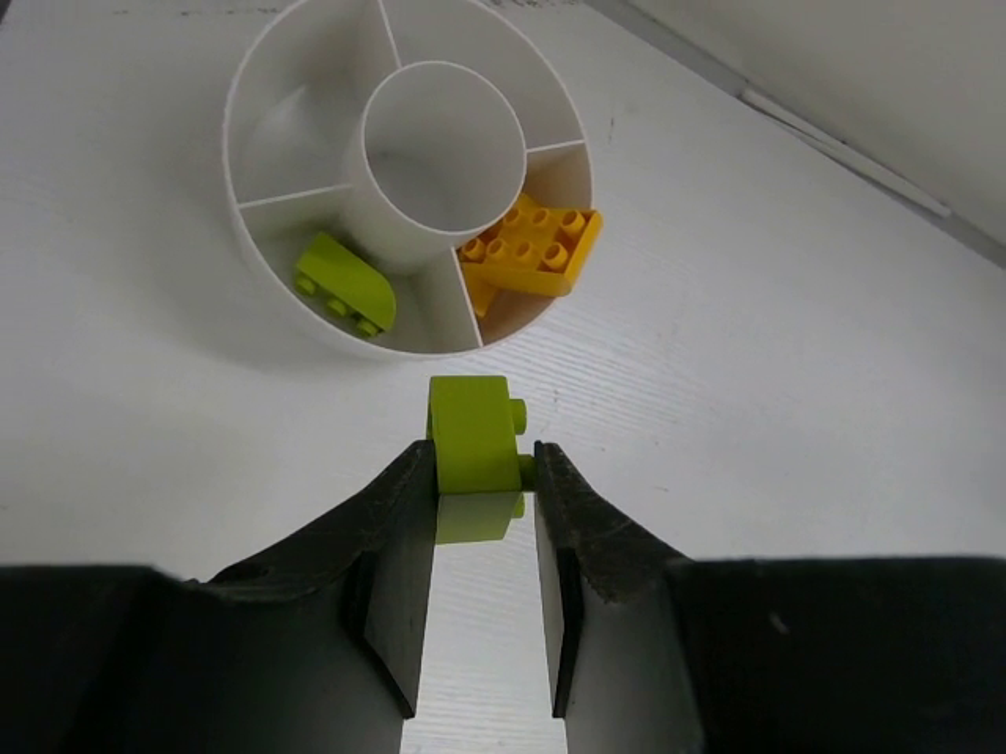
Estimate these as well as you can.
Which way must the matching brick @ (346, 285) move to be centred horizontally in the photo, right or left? Right.
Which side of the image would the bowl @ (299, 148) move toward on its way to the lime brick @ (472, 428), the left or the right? Right.
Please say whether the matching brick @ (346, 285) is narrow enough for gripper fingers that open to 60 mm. Yep.
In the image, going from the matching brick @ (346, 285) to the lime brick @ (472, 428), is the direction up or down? Down.
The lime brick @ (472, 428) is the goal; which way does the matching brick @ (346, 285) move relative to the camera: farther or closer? Closer.
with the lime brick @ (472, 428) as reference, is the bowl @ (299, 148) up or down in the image Up.
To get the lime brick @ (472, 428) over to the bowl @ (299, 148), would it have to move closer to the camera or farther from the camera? Farther.
